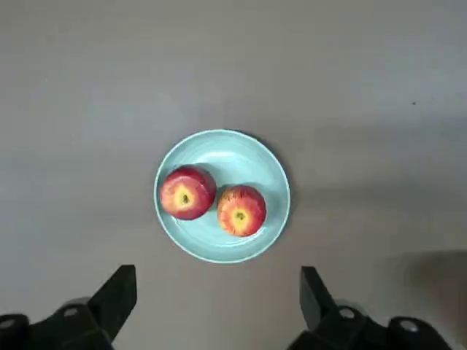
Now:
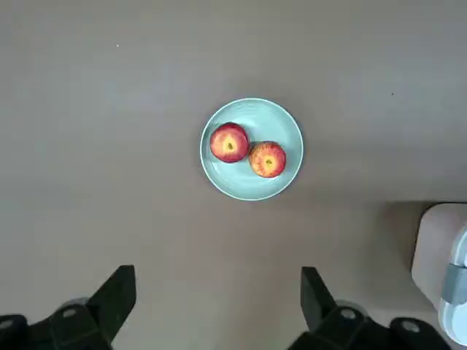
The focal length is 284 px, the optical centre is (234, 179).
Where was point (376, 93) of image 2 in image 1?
[387, 109]
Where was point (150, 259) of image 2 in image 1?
hidden
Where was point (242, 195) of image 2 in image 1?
[214, 255]
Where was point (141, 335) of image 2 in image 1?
out of view
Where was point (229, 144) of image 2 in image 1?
[184, 195]
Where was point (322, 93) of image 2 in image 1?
[311, 115]
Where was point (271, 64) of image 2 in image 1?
[238, 82]
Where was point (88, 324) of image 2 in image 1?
on the gripper
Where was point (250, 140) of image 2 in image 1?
[217, 185]
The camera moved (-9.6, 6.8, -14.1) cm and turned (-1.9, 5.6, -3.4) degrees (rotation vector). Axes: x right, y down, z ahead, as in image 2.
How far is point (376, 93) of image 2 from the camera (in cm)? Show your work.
In image 1: (387, 109)
Lens distortion: small
Corrected for the turn = (387, 109) rotated by (1.9, -5.6, 3.4) degrees = (358, 111)
Shift in x = 358 - 376 = -18 px
Pixels from centre = 358 - 234 = 124 px
Depth = (focal length * move right - pixels from centre * move ahead) / shift = (284 * (-9.6) - 124 * (-14.1)) / (-18) = (-2726.4 - (-1748.4)) / (-18) = -978 / (-18) = 54.3 cm
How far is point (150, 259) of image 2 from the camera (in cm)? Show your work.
In image 1: hidden, so can't triangulate
Depth ≈ 63.3 cm
